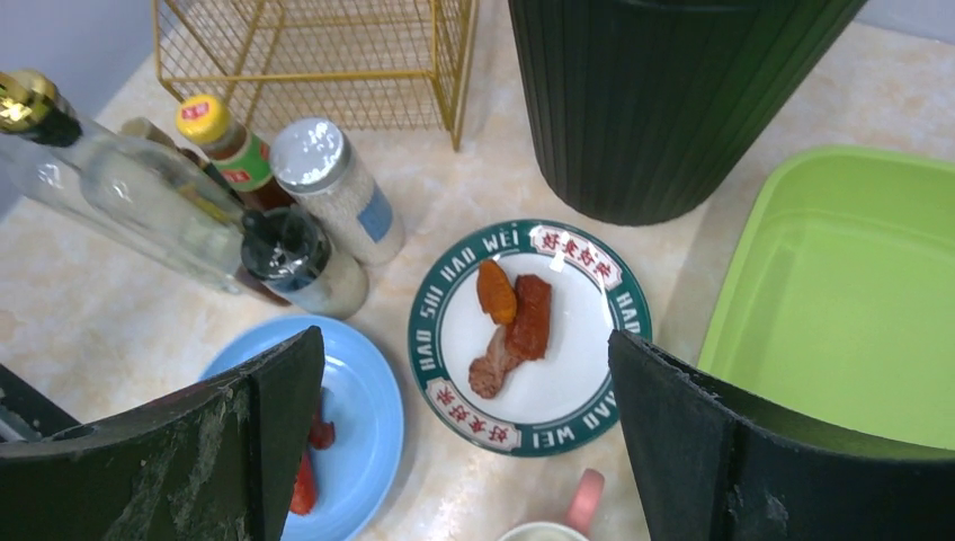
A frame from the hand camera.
With the gripper at the image centre, which of its sides is less likely to bump the silver-lidded jar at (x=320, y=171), left or right?
Right
Suppose the silver-lidded jar gets carried past the cup to its far side. Would it go right or left across the image?
Right
If y coordinates were measured upward from the bottom edge of the photo, which of the silver-lidded jar or the cup would have the larger y?
The silver-lidded jar
Suppose a grasp at the current spot misses the cup. Seen from the camera, which side of the cup did the empty grasp land on, left or right?
Left
